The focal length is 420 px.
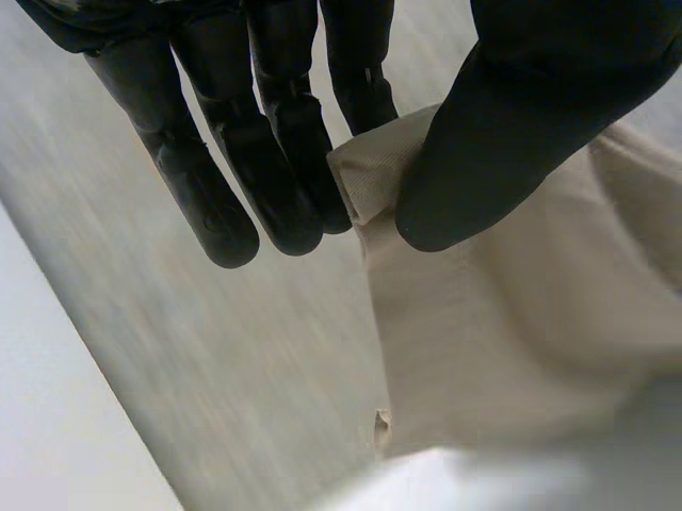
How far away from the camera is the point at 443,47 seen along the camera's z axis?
2.100 feet

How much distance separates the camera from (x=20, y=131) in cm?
63.7

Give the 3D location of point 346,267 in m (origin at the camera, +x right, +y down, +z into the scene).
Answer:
(0.007, 0.013, 0.625)

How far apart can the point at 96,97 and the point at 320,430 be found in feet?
2.00

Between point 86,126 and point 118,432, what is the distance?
46.2cm

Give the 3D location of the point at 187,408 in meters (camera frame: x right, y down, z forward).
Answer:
(-0.229, 0.221, 0.614)

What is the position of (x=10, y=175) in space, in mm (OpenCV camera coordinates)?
(-507, -129, 634)

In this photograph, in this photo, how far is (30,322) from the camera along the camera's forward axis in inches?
23.74

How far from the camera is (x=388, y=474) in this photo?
55.1 centimetres

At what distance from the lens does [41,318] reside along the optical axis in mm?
607

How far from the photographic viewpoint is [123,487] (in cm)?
58.1

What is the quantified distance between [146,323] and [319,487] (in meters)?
0.35

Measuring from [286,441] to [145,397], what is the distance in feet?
0.72

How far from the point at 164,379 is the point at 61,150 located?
38.4 centimetres

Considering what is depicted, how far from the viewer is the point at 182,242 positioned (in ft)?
2.05

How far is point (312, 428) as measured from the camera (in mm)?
613

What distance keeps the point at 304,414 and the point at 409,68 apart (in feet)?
1.79

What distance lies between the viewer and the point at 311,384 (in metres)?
0.62
